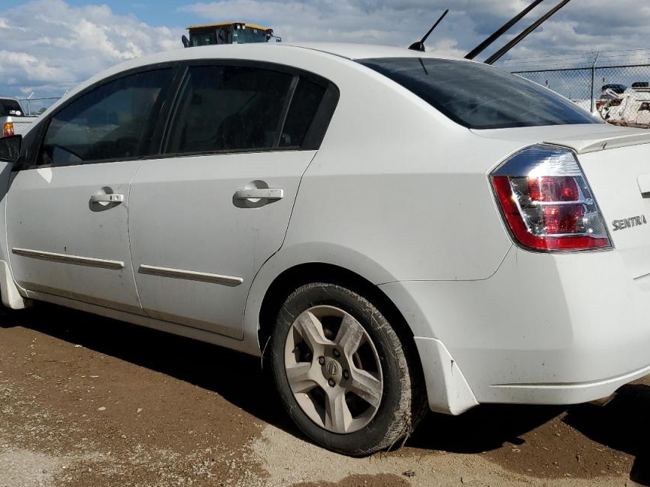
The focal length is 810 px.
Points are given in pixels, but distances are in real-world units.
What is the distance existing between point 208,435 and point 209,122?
1.43m

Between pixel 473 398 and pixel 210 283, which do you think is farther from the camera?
pixel 210 283

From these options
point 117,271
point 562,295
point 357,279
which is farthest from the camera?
point 117,271

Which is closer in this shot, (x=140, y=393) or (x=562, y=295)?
(x=562, y=295)

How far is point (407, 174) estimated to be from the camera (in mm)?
2928

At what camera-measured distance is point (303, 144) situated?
3334 millimetres

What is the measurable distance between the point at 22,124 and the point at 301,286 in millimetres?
15932

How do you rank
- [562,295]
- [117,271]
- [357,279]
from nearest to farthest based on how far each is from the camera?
[562,295] → [357,279] → [117,271]

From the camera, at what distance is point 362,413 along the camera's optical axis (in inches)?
126

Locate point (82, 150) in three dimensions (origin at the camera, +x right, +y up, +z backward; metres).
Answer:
(-1.31, 0.50, -4.35)

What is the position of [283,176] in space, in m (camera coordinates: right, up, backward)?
(-0.17, 0.27, -3.30)

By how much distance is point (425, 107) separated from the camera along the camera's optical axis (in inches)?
121

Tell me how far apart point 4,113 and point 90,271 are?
54.6 feet

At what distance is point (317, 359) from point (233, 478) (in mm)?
568

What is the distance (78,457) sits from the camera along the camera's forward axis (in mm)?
3317

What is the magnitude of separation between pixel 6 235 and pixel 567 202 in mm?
3431

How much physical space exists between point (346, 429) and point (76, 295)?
1.91m

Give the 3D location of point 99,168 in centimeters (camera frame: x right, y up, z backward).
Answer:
(-116, 39, -415)

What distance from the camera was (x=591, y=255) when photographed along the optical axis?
8.71ft

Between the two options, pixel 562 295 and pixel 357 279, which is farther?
pixel 357 279

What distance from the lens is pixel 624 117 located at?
55.1ft

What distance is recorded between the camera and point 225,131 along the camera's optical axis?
3.66 m

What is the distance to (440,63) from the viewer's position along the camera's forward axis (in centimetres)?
372
